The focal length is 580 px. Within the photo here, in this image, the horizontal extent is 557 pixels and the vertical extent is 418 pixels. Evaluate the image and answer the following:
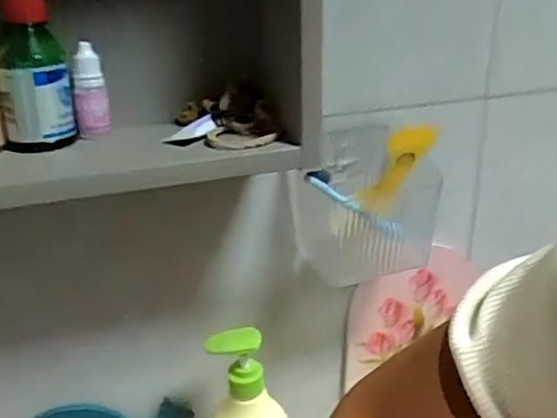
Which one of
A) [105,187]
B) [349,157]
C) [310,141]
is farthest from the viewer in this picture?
[349,157]

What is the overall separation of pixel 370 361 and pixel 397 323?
5.2 cm

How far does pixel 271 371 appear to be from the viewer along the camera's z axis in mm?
619

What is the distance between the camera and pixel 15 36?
366mm

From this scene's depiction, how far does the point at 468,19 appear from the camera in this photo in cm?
54.8

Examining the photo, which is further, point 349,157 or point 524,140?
point 524,140

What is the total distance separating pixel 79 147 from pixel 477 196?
411 millimetres

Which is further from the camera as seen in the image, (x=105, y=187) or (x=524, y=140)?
(x=524, y=140)

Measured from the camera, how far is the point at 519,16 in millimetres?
551

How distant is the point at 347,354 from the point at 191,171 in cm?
34.4

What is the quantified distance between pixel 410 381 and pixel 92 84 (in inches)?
11.11

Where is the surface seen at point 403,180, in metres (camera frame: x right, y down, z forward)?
(0.097, -0.022, 0.454)

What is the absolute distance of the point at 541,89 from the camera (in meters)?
0.594

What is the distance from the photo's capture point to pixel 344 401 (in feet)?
1.238

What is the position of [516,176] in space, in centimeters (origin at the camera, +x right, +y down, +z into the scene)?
(25.5, -3.5, 62.6)

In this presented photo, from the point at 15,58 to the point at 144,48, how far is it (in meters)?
0.092

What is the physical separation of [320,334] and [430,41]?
311 mm

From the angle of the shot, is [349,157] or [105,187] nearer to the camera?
[105,187]

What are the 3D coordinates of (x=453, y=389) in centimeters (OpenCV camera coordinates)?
(9.2, 9.5, 30.9)

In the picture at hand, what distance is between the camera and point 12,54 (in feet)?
1.265

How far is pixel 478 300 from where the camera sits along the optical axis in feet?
1.009

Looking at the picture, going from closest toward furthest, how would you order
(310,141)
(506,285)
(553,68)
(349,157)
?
1. (506,285)
2. (310,141)
3. (349,157)
4. (553,68)

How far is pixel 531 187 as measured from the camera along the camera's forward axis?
0.638 meters
